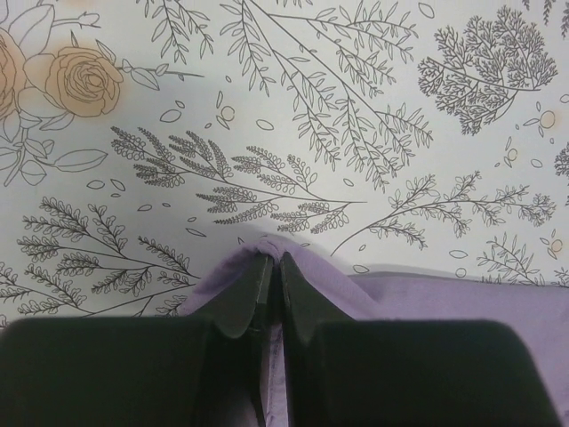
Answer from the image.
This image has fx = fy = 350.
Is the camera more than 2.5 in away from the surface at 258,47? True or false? True.
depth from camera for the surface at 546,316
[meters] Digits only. 0.199
